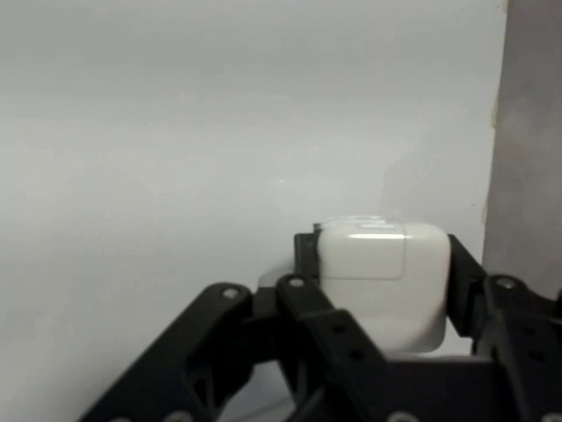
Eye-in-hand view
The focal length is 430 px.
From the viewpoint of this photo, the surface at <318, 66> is 205 mm away.
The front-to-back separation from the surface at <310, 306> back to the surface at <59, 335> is 93 mm.
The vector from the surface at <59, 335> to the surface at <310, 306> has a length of 147 mm.
